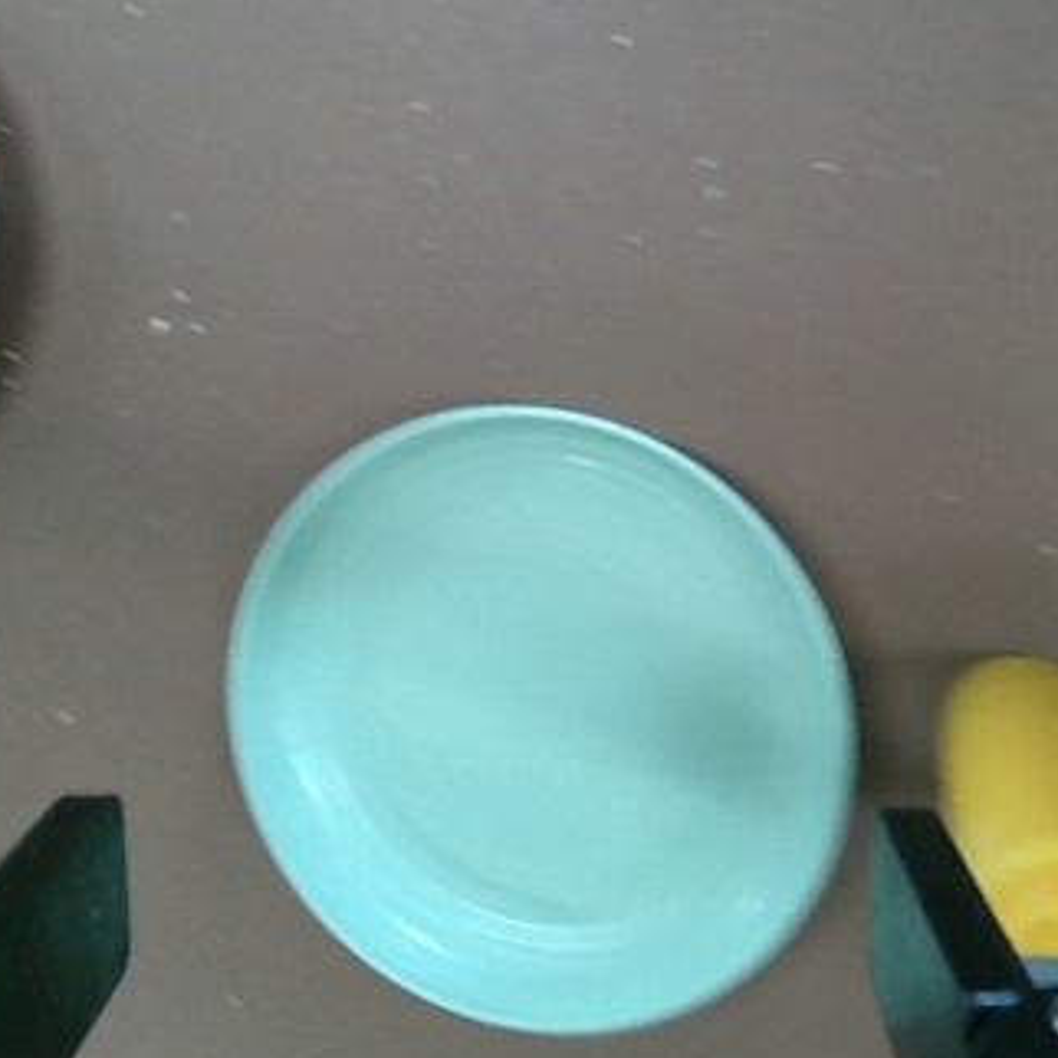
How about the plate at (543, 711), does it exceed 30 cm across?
No

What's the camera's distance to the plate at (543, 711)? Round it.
About 41 cm

